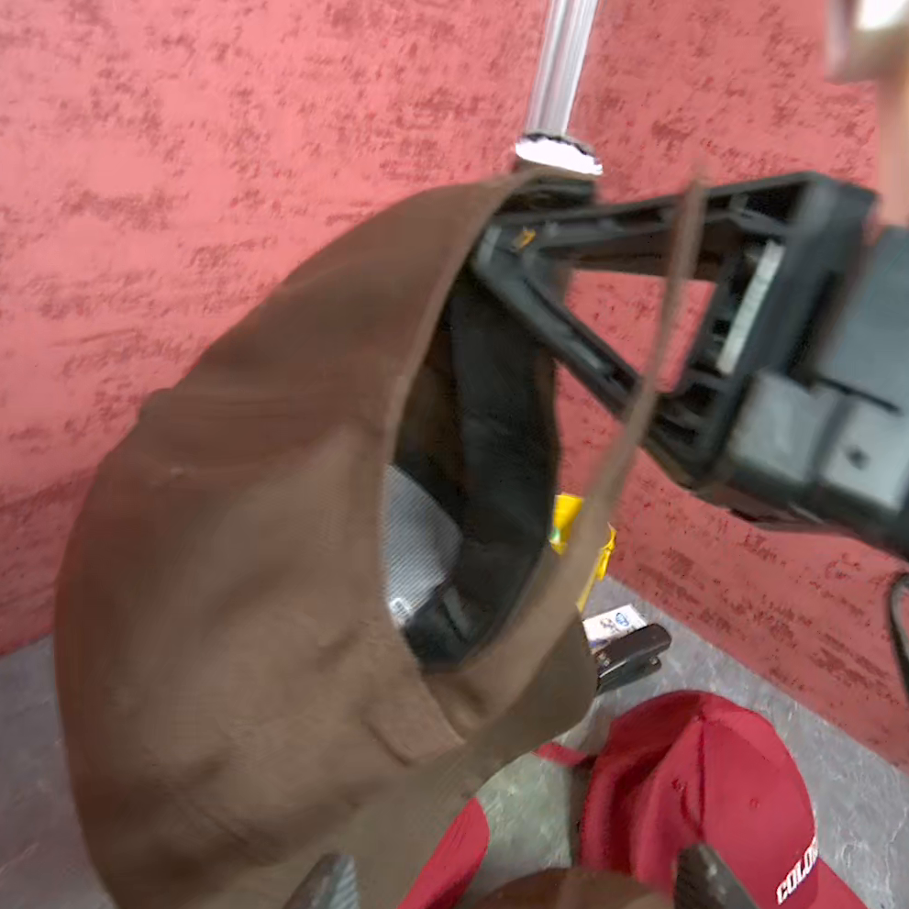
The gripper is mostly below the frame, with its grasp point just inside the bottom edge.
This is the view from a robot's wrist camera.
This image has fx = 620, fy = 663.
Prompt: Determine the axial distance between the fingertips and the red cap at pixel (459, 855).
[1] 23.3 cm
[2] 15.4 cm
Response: 1

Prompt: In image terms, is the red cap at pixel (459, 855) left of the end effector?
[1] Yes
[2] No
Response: 1

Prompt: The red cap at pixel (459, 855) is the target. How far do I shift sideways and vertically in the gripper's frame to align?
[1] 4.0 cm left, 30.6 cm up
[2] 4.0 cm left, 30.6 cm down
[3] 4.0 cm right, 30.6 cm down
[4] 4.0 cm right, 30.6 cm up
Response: 2

